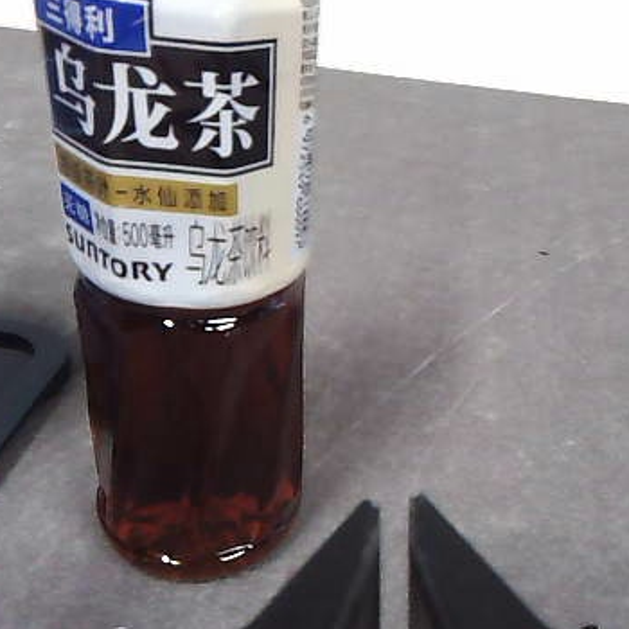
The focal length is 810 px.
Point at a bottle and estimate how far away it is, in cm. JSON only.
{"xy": [175, 9], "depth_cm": 15.4}
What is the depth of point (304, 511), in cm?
27.1
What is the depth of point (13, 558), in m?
0.244
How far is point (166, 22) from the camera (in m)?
0.154
